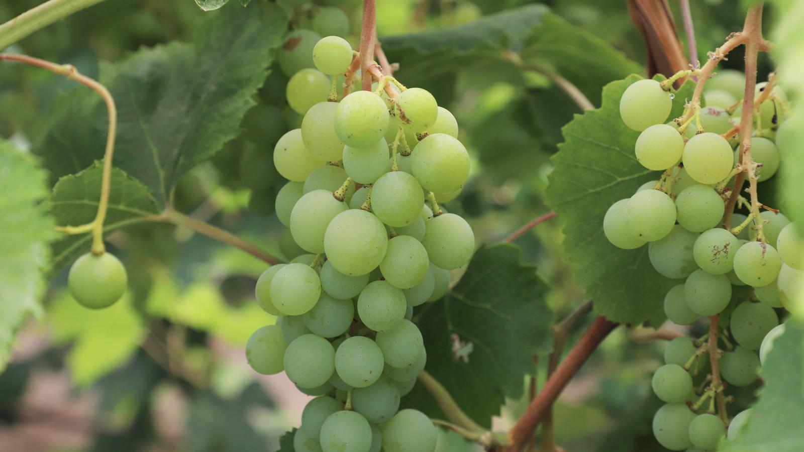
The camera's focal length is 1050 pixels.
- grip width for the translucent grape @ column 448, row 241: 15 mm
- the green grape @ column 314, row 219 tip-to-tip length: 16 mm
- breadth of the small isolated grape @ column 97, row 280: 16 mm
- grip width for the pale green grape @ column 356, row 242: 17 mm
